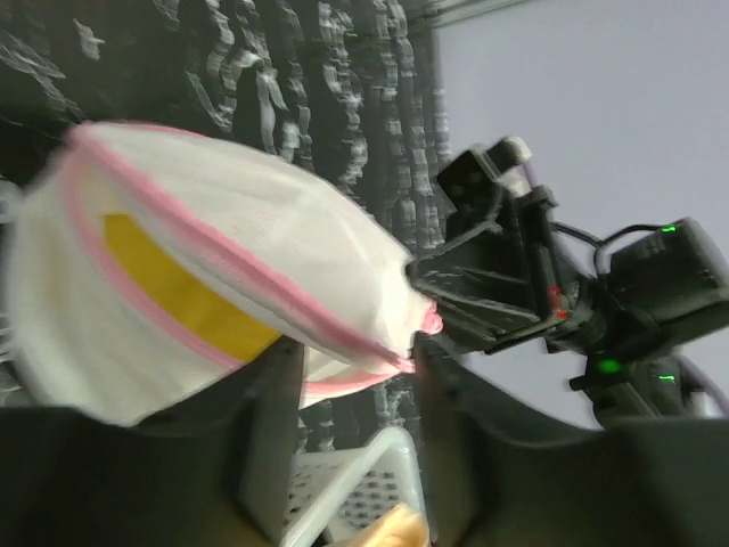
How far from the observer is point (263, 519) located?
0.262 feet

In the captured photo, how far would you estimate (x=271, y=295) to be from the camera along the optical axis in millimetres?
139

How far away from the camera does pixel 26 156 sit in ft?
0.684

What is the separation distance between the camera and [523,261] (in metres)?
0.259

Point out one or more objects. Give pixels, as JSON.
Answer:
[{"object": "bra", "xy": [171, 283]}]

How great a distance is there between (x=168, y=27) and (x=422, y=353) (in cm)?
26.8

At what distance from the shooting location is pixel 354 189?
44.8 cm

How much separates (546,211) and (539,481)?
0.261 m

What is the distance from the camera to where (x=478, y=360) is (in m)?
0.834

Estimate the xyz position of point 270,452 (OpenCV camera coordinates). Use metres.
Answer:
(-0.018, 0.034, 0.085)

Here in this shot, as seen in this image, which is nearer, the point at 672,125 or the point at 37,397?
the point at 37,397

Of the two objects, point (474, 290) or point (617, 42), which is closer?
point (474, 290)

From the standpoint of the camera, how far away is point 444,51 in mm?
698

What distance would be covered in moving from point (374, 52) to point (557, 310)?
1.203 ft

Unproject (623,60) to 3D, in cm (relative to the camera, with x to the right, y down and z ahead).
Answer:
(34.6, -29.1, 59.0)

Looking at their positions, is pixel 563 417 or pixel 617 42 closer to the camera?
pixel 617 42

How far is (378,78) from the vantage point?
486 millimetres

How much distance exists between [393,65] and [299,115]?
199mm
